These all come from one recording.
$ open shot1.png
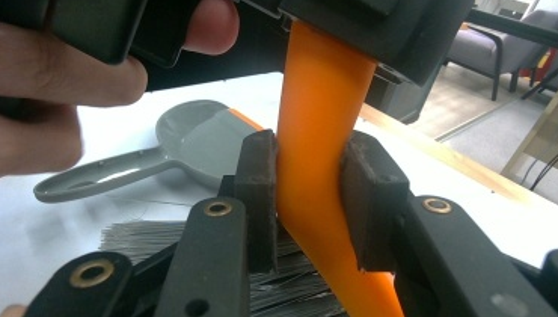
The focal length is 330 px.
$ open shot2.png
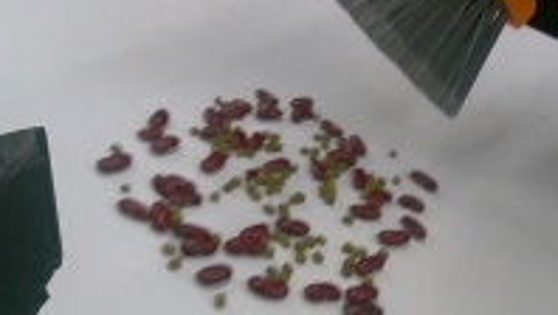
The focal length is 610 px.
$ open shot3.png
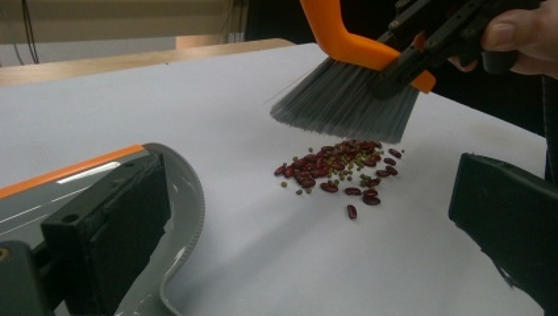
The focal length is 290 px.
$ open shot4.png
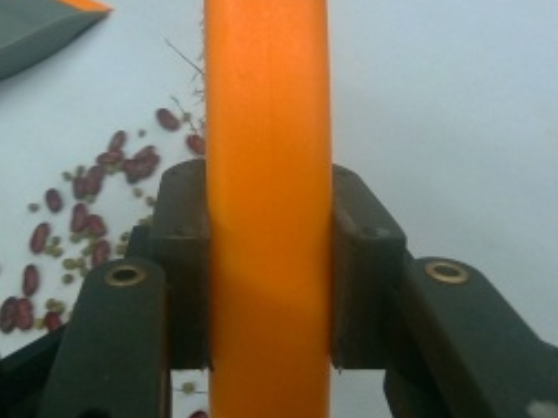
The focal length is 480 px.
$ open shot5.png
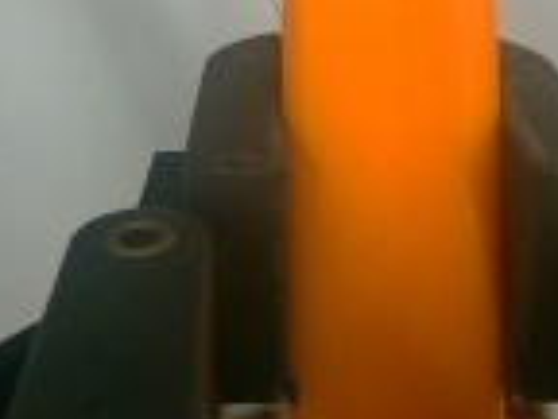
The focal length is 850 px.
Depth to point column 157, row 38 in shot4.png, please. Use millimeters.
309
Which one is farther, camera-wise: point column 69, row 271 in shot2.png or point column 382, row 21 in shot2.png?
point column 382, row 21 in shot2.png
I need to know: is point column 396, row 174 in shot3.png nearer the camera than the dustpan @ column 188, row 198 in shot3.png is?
No
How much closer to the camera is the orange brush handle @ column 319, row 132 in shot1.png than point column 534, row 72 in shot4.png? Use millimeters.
179
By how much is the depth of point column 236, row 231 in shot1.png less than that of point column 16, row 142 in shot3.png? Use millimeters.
175
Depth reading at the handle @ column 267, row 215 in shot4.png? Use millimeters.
71
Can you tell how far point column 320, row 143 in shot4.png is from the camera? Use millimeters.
73
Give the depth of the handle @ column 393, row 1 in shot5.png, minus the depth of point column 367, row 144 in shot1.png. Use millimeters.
-24
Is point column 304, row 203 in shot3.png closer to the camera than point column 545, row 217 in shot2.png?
Yes
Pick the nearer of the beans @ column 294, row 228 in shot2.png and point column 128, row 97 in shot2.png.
beans @ column 294, row 228 in shot2.png
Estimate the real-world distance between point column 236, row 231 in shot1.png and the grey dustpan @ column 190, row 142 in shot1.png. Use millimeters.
325
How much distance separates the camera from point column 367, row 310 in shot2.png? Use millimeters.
256
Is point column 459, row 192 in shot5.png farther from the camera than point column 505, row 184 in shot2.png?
No
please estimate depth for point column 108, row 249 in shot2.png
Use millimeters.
253
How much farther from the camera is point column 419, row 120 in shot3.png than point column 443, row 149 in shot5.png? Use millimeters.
372
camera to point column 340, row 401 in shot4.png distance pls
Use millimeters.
188
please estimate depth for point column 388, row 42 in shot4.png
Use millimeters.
287
